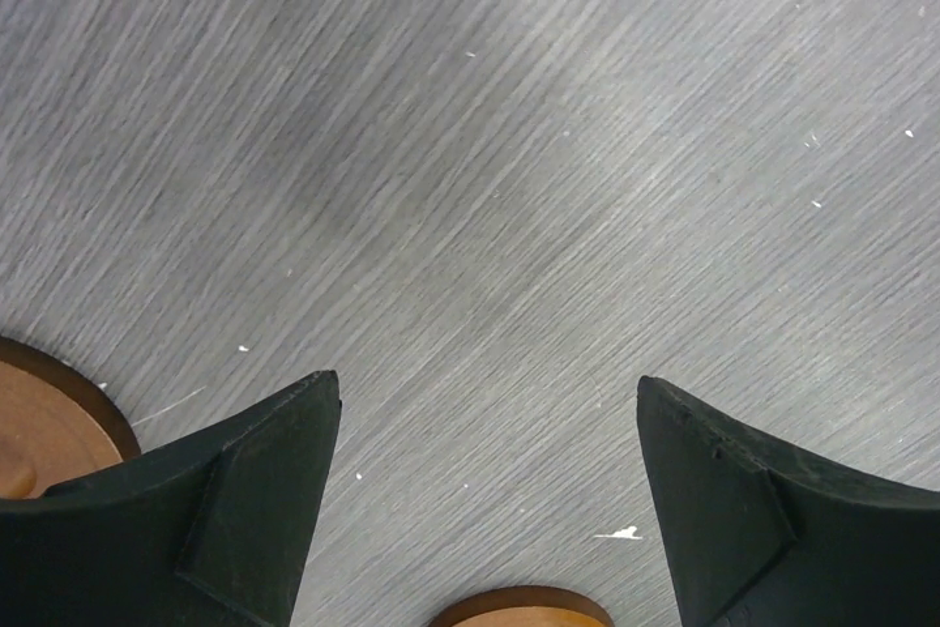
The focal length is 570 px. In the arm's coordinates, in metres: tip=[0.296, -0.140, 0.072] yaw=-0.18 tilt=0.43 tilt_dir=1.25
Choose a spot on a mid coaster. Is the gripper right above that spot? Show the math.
Mid coaster: at (37, 430)
Spot straight below the gripper: (478, 296)
Error right in the image ≈ -0.163 m
Error up in the image ≈ -0.045 m
Image right, in the arm's axes = (cos(yaw), sin(yaw)) = (cos(-0.18), sin(-0.18)) = (0.984, -0.179)
Image up, in the arm's axes = (-sin(yaw), cos(yaw)) = (0.179, 0.984)
Move = error right × image right + error up × image up = -0.163 × (0.984, -0.179) + (-0.045) × (0.179, 0.984) = (-0.168, -0.015) m
New position = tip + move = (0.296, -0.140) + (-0.168, -0.015) = (0.128, -0.155) m
Distance to move = √((-0.168)² + (-0.015)²) = 0.169 m
Lined up (within 0.02 m)? 0.169 ≥ 0.02, so no
